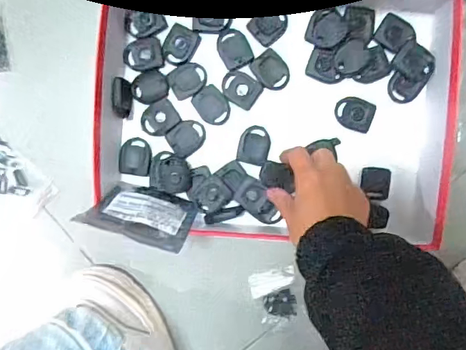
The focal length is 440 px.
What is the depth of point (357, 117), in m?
0.441
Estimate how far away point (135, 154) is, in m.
0.452
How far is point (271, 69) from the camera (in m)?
0.437
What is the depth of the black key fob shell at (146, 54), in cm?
45.2
